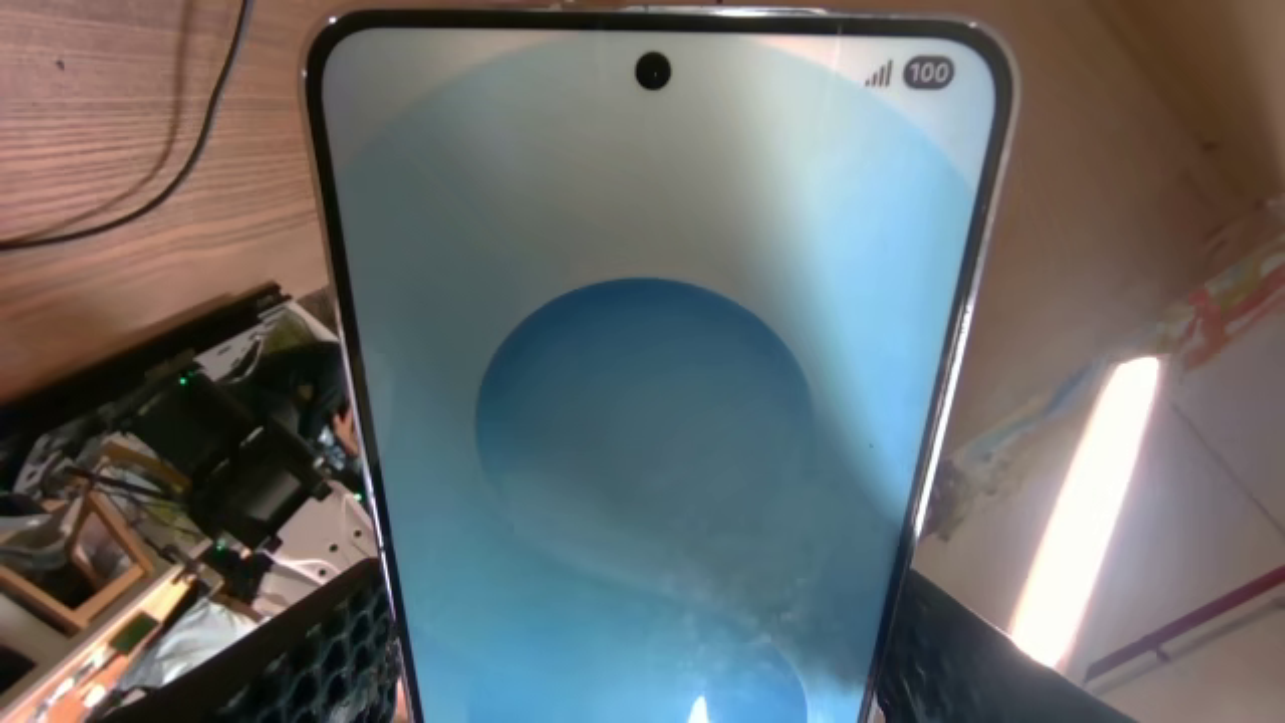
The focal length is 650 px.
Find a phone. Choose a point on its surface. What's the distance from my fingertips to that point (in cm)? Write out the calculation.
Where the fingertips would meet: at (636, 594), depth: about 9.5 cm
Phone: at (657, 199), depth: about 6.8 cm
Forward = object depth - fingertip depth = 6.8 - 9.5 = -2.7 cm
Right of the fingertips: about 0.2 cm
Down from the fingertips: about -5.1 cm
Distance = sqrt(forward^2 + right^2 + down^2) = sqrt((-2.7)^2 + 0.2^2 + (-5.1)^2) = 5.8 cm
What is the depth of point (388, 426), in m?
0.078
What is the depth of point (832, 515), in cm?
8.2
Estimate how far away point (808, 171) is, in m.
0.066
